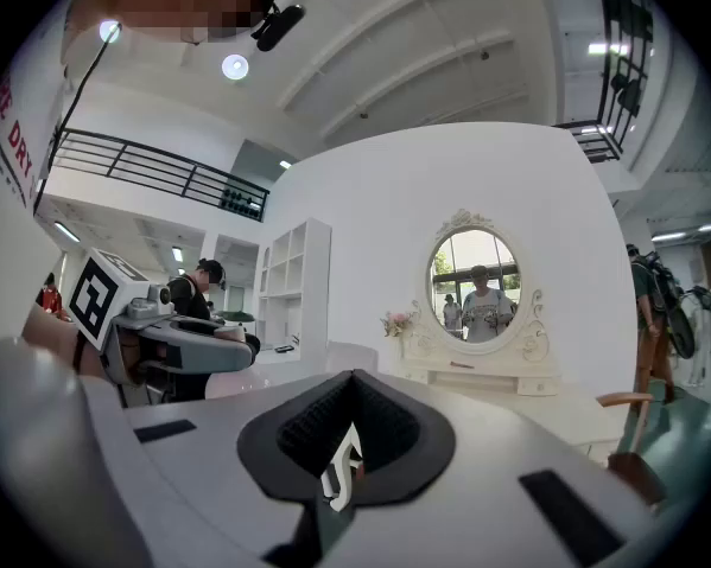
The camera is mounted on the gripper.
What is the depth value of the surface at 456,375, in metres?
Around 0.744 m.
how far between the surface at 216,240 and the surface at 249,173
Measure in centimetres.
Looks like 204.1 cm.
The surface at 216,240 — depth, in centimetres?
265.1 cm from the camera.
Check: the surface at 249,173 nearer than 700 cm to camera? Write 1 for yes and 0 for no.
1
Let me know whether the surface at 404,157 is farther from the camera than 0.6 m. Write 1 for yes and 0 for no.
1
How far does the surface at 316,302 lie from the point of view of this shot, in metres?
It's about 1.426 m away.
